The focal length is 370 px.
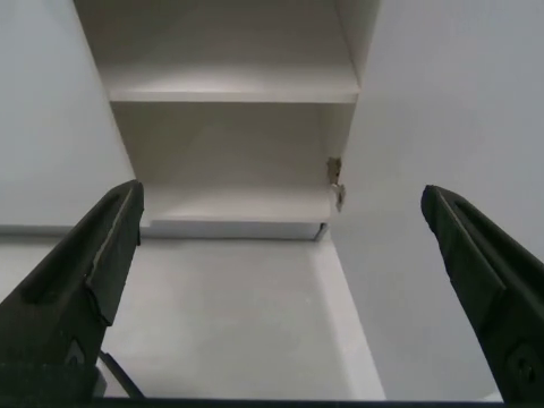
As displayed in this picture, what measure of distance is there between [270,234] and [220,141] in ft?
0.821

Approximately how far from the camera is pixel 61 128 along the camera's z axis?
1.880ft

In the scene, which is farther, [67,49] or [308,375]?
[308,375]

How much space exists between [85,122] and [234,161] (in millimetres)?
342

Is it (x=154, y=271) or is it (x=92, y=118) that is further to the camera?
(x=154, y=271)

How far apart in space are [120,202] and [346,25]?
0.615 meters

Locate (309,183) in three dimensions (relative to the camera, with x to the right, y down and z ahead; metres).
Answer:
(0.081, -0.046, 0.808)

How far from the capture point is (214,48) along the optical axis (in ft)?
2.121

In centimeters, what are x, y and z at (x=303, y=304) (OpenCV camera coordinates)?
(6.3, 20.5, 76.1)

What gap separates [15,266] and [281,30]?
0.754 m

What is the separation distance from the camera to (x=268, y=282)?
78.7cm

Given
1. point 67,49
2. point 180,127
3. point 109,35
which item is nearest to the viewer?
point 67,49

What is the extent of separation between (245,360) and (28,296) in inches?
26.31

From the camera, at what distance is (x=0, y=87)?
51.0cm

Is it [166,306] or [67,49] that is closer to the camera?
[67,49]

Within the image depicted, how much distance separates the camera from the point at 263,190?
2.603ft

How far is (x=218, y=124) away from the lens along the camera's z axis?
911mm

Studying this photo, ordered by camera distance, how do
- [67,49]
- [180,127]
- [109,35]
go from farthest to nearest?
1. [180,127]
2. [109,35]
3. [67,49]

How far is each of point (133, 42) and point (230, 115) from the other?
330 millimetres

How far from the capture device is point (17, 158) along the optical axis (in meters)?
0.621

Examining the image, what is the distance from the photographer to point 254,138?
2.895 ft

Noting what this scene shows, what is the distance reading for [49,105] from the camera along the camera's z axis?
539mm

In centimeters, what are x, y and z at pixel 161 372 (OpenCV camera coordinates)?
(-20.5, 31.1, 67.5)
